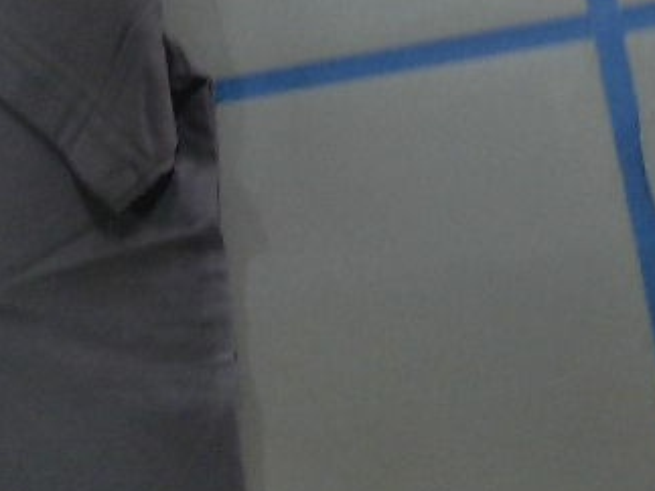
Query: Give me the depth of the surface at (86,366).
a. 7.0 cm
b. 74.1 cm
c. 33.7 cm
d. 15.4 cm
Result: c
Query: The surface at (100,402) — depth?
a. 16.6 cm
b. 33.4 cm
Result: b
Query: How far is the surface at (100,402) from the surface at (86,366)?
a. 10.9 cm
b. 1.4 cm
c. 5.5 cm
d. 2.8 cm
Result: b
